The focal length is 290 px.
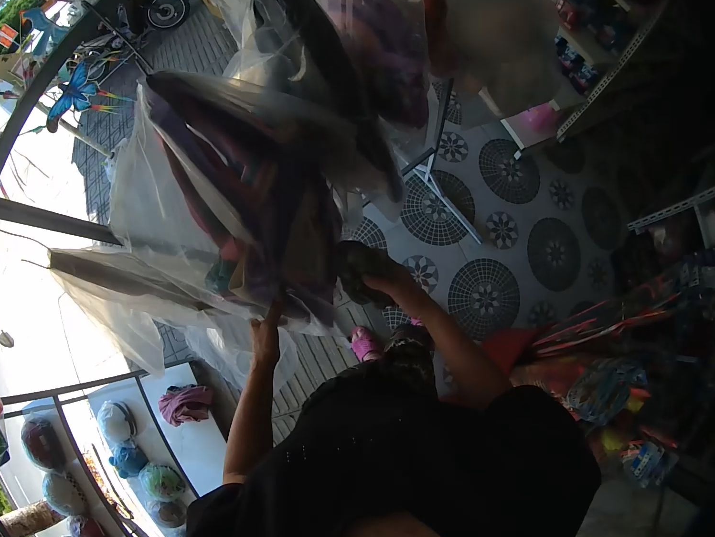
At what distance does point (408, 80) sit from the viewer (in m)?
0.369

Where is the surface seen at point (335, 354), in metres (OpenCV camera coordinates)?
(-0.099, 0.408, 1.352)

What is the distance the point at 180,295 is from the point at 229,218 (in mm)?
136

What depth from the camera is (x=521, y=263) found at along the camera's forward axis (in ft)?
4.286

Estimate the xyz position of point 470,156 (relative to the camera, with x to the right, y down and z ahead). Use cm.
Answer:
(60.9, -58.2, 138.1)

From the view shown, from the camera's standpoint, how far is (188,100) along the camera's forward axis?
0.752 feet

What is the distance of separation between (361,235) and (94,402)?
172.8 cm

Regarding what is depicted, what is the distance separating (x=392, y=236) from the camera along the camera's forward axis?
1.336 meters

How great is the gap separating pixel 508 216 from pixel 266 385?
1.379m

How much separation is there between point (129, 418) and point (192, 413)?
1.365 ft

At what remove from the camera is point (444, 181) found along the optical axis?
136.3cm

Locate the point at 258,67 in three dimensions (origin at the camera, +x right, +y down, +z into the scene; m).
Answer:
(-0.134, -0.293, 0.334)

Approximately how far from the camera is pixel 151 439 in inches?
37.46

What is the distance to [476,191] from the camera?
1363 mm

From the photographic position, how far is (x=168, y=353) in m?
1.590

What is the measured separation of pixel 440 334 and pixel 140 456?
1.510 meters

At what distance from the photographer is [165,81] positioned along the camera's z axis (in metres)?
0.193
